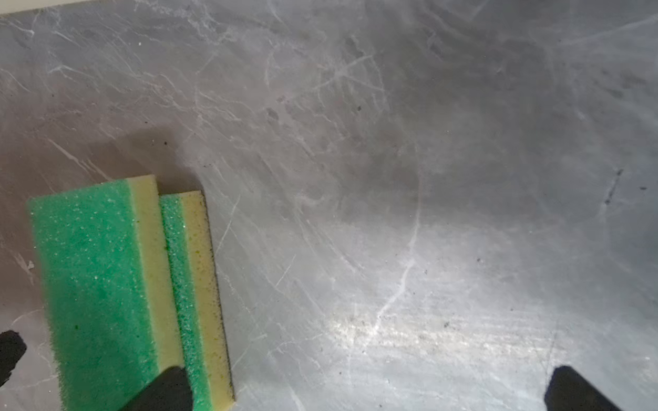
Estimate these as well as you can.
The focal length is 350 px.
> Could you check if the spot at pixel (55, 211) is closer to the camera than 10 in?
yes
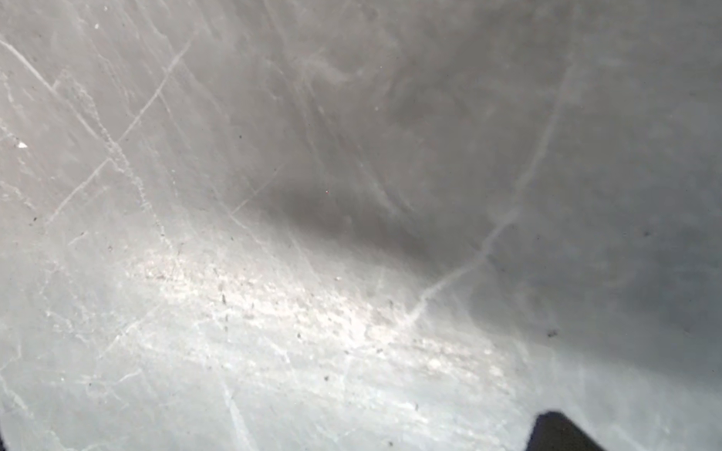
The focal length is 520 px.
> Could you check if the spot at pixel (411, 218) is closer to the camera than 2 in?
no
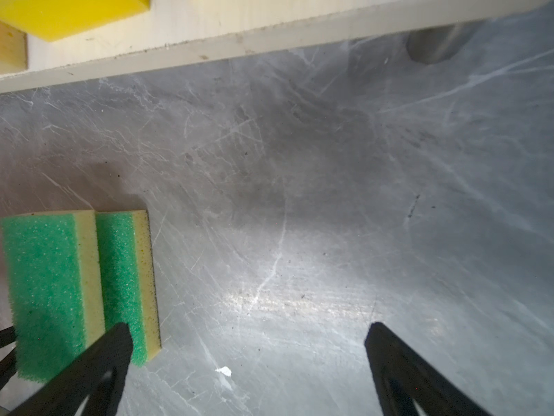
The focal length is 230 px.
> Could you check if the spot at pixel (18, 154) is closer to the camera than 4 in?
no
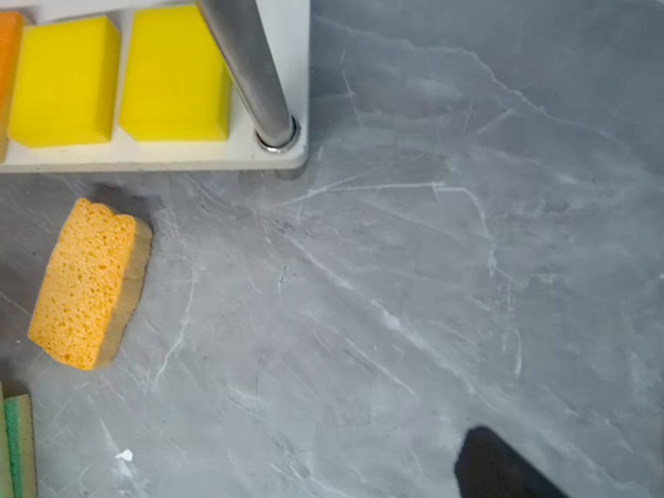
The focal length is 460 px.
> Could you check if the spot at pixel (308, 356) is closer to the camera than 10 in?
no
